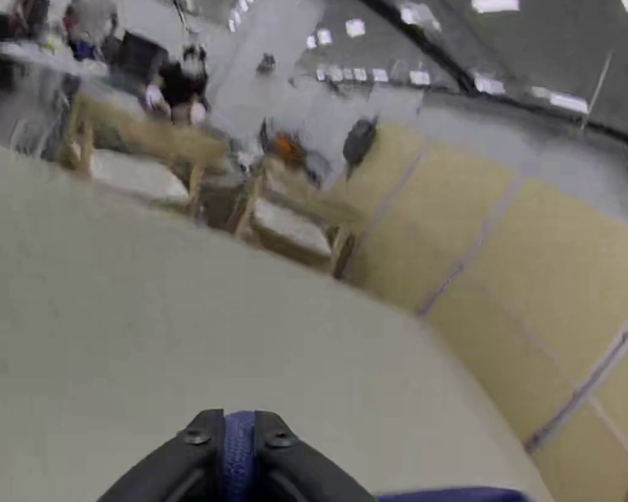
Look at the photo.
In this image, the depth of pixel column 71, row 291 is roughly 50.5 cm.
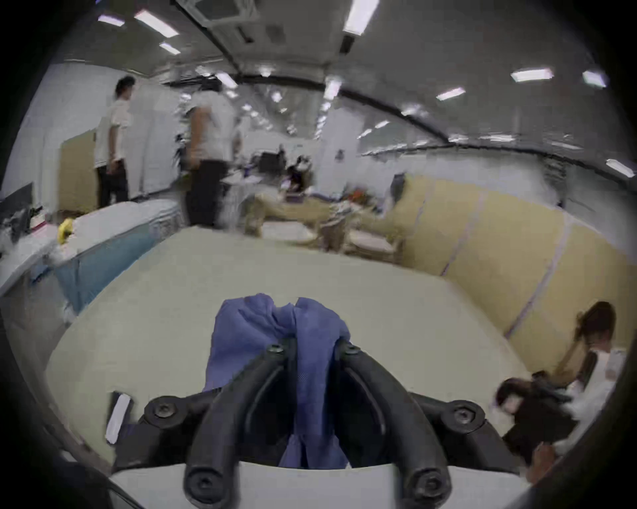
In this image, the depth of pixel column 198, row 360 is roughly 38.7 cm.
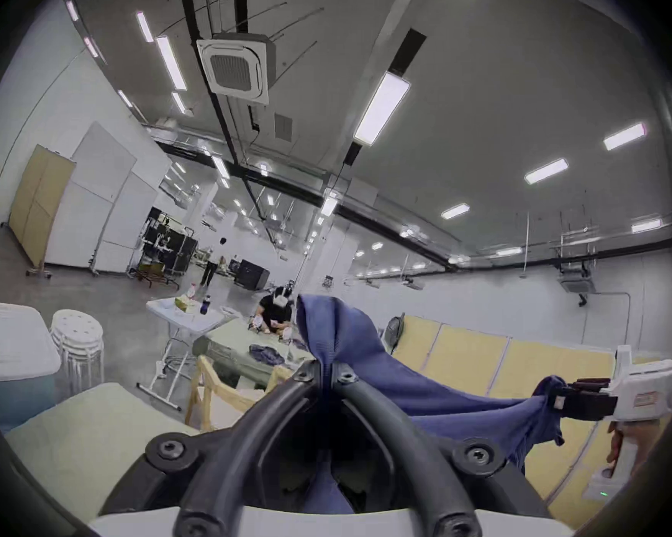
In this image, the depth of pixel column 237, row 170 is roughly 566.0 cm.
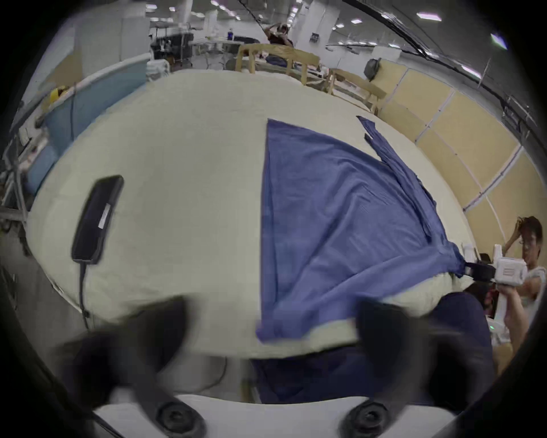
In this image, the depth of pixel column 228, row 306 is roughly 15.0 cm.
